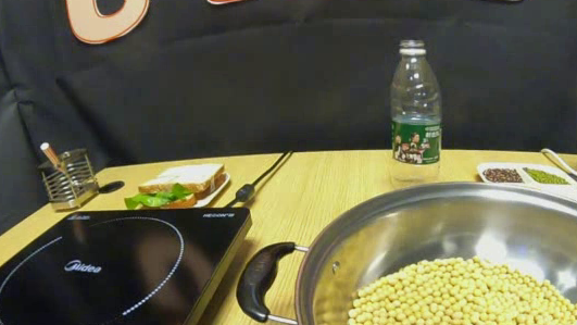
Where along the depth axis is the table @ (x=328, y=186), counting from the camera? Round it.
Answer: 42cm
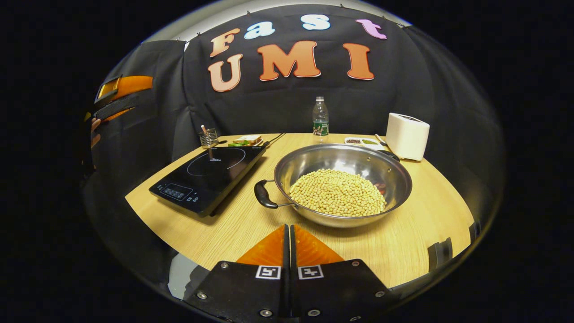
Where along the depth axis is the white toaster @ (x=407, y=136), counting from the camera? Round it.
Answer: 31cm
